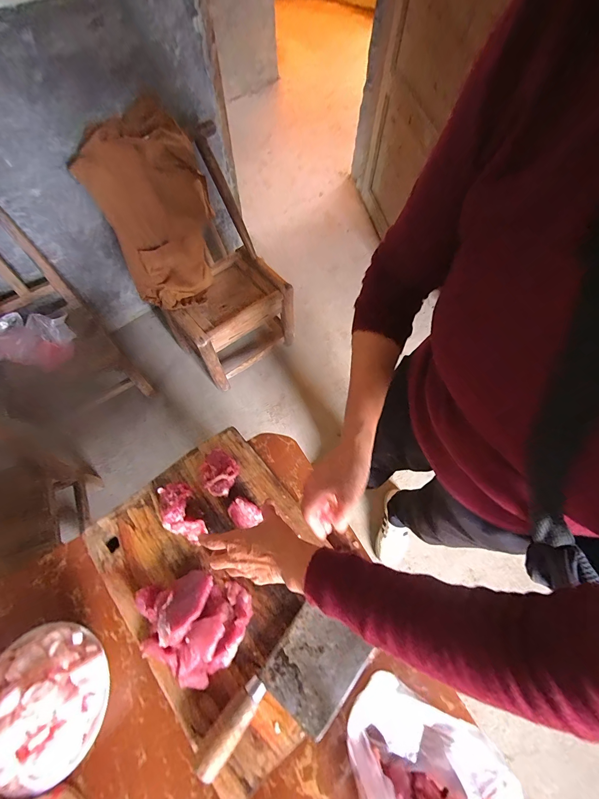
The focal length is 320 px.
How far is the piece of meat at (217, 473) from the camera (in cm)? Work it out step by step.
Edge pixels: (228, 453), (208, 493)
Real size: about 6.9 cm
Size in pixels = sqrt((228 - 208)^2 + (493 - 453)^2) = 45 px
Depth = focal length * real size / size in pixels = 320 * 6.9 / 45 = 49.1 cm
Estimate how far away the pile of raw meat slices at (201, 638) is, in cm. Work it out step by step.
Edge pixels: (193, 570), (193, 689)
Real size: about 15.5 cm
Size in pixels = 689 - 570 = 119 px
Depth = focal length * real size / size in pixels = 320 * 15.5 / 119 = 41.7 cm
